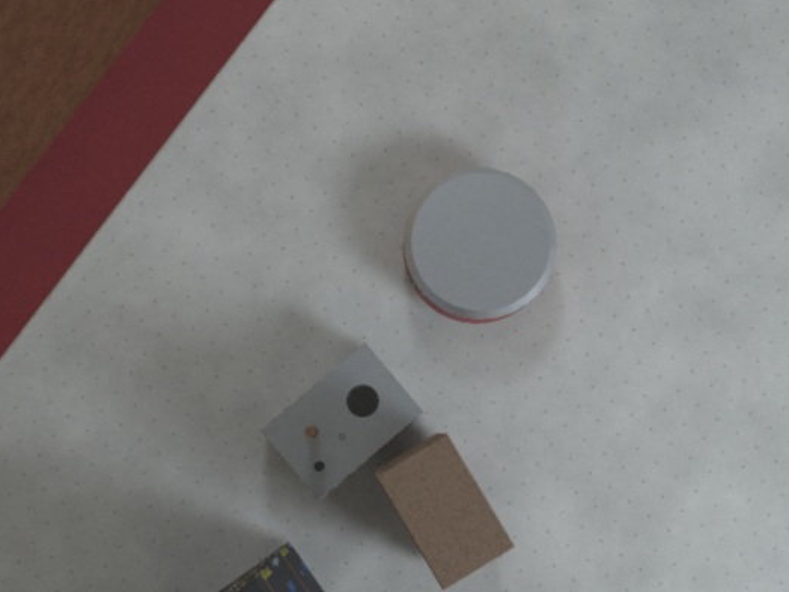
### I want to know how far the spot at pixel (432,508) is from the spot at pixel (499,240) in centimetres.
16.6 cm.

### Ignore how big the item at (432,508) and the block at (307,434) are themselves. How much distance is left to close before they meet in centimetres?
0.8 cm.

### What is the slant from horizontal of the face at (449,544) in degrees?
0 degrees.

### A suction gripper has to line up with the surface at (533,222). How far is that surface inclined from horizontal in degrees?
0 degrees.

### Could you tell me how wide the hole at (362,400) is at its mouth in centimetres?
1.8 cm.

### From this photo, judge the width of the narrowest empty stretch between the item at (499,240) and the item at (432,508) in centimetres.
6.5 cm.

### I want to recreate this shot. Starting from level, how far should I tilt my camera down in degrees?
83 degrees.

